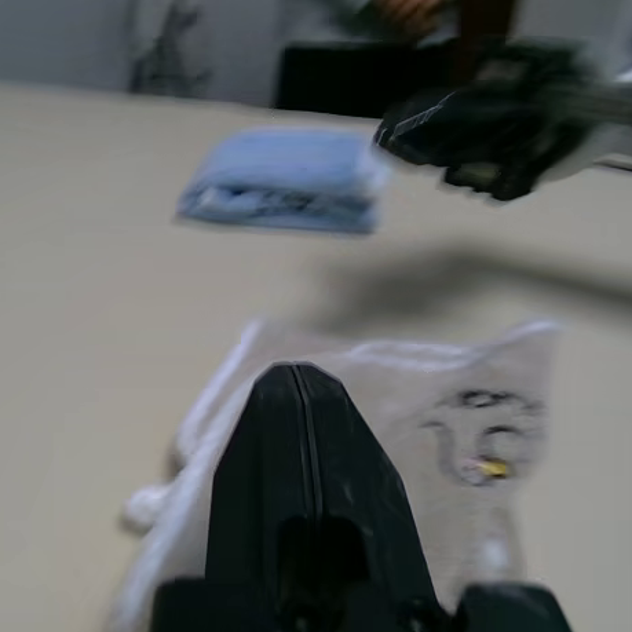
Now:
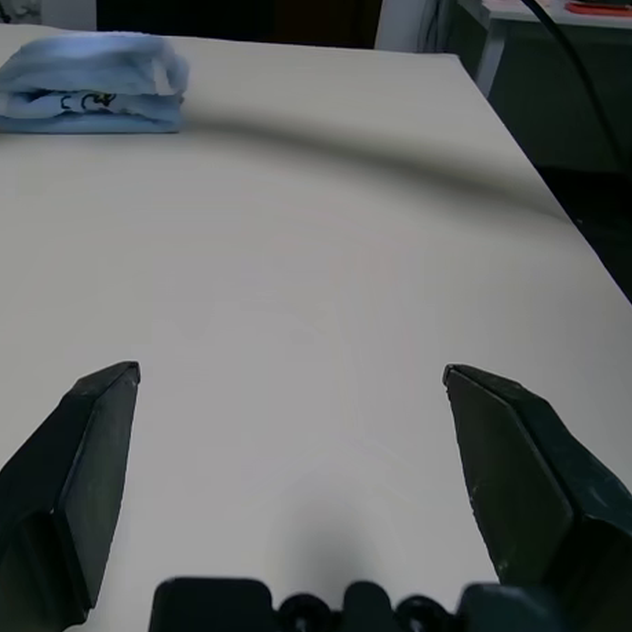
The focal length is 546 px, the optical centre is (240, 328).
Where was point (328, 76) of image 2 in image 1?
hidden
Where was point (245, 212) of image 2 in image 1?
[447, 335]
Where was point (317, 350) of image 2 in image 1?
[540, 525]
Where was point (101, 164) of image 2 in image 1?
[296, 263]
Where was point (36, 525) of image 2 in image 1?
on the gripper
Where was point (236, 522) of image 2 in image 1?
out of view
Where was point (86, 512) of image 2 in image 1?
on the gripper
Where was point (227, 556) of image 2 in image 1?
out of view
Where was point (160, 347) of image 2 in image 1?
hidden
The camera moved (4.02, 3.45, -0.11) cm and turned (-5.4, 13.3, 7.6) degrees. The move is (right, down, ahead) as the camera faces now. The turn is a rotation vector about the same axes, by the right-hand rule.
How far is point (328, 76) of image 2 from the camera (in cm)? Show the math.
In image 1: hidden, so can't triangulate
Depth by eye ≈ 58.9 cm
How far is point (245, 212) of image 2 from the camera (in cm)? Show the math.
In image 1: (447, 335)
Lens distortion: small
Corrected for the turn = (447, 335) rotated by (5.4, -13.3, -7.6) degrees = (308, 267)
Parallax in x = 308 − 245 = 63 px
Pixels from centre = 308 − 240 = 68 px
Depth = (focal length × move right − pixels from centre × move ahead) / parallax = (546 × 4.02 − 68 × (-0.11)) / 63 = (2194.92 − (-7.48)) / 63 = 2202.4 / 63 = 35.0 cm
